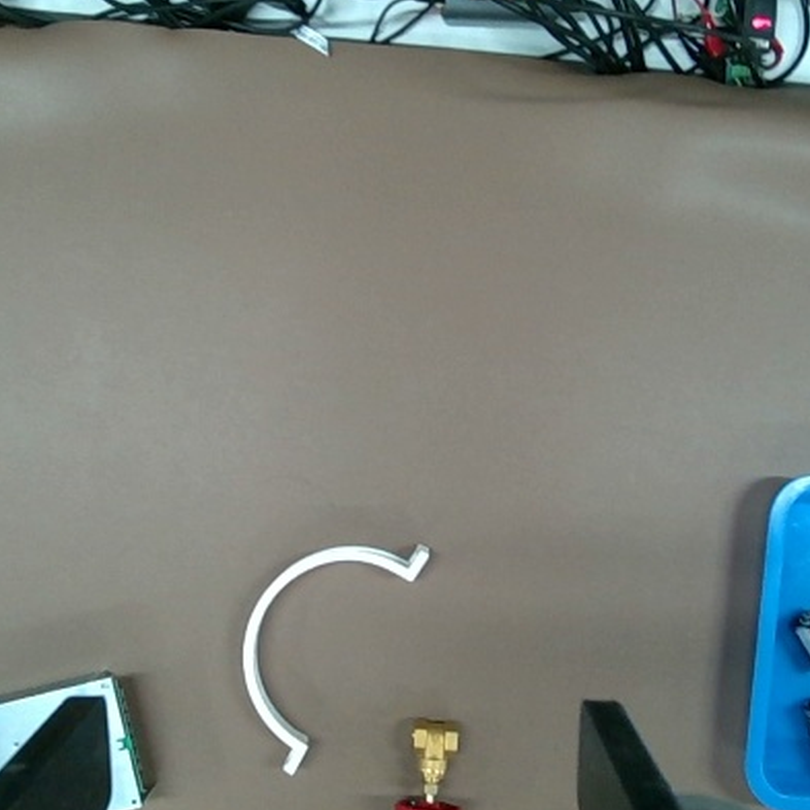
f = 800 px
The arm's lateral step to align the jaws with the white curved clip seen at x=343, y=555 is 2.9 cm left.
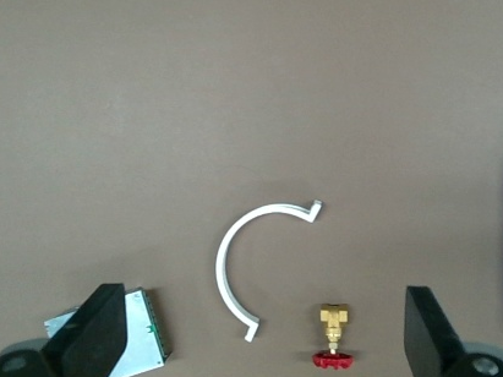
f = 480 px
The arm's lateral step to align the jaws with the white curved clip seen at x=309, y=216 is 2.7 cm right.
